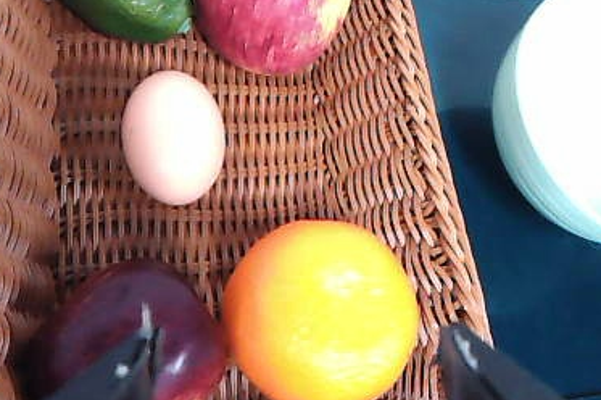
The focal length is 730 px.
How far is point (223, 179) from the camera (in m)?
0.346
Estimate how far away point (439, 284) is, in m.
0.312
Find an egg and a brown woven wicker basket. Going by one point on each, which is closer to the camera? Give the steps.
Egg: at (174, 133), depth ≈ 30.1 cm
Brown woven wicker basket: at (339, 141), depth ≈ 36.2 cm
Compare the depths: 30.1 < 36.2
Closer to the camera: egg
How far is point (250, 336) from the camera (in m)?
0.272
